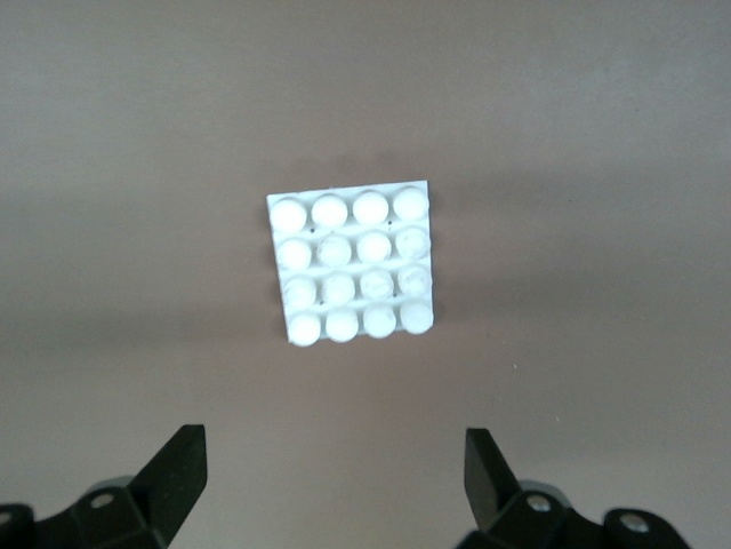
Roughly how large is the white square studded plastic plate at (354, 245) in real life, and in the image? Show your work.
Actual size ≈ 12.4 cm
Opposite edges: (279, 271), (429, 256)
Size in the image = sqrt((429 - 279)^2 + (271 - 256)^2) = 151 px
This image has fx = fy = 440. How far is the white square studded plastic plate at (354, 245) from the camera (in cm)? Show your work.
Distance from the camera = focal length * actual size / size in the image = 440 * 12.4 / 151 = 36.1 cm
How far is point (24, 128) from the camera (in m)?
0.32
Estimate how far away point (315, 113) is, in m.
0.33
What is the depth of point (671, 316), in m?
0.41
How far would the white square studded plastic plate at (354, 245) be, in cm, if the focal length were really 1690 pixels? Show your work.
Distance from the camera = focal length * actual size / size in the image = 1690 * 12.4 / 151 = 138.8 cm
